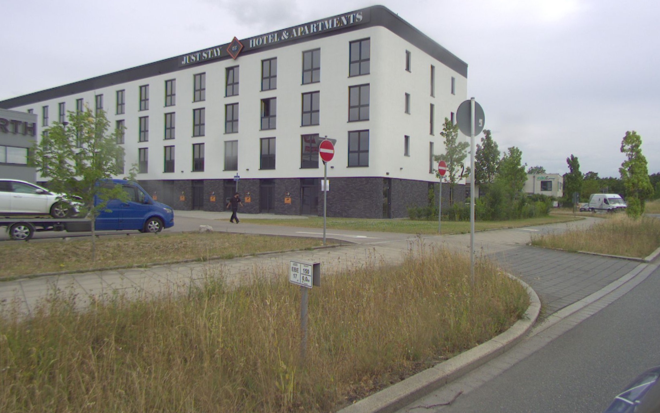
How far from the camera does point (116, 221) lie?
15599 millimetres

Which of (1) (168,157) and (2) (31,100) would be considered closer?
(1) (168,157)

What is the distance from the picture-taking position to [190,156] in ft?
122

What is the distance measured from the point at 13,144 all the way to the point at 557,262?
30.2 metres

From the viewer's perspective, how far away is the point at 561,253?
1105 cm

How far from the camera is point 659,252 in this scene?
11.3 metres

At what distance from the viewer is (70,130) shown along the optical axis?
35.9 feet

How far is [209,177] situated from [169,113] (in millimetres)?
8464

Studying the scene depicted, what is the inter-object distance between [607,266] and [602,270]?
2.17ft

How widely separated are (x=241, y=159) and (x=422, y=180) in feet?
50.4

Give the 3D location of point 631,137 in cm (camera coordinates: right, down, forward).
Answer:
(1929, -427, 2699)

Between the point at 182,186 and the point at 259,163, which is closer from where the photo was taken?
the point at 259,163

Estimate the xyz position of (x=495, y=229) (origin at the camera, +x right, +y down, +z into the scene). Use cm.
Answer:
(720, 96, 1808)

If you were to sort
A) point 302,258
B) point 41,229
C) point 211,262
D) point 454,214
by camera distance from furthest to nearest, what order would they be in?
point 454,214, point 41,229, point 302,258, point 211,262

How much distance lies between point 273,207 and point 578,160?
42.7 metres

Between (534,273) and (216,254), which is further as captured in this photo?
(216,254)

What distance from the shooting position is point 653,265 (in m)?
9.63

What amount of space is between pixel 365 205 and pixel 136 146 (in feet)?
87.4

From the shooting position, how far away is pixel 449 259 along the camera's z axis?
721 centimetres

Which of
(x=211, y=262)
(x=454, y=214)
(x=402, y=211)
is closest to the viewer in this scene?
(x=211, y=262)

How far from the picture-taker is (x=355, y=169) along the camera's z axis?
2908 centimetres

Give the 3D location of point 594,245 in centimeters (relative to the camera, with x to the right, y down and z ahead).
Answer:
(740, 105, 1184)

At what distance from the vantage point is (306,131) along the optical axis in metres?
31.0
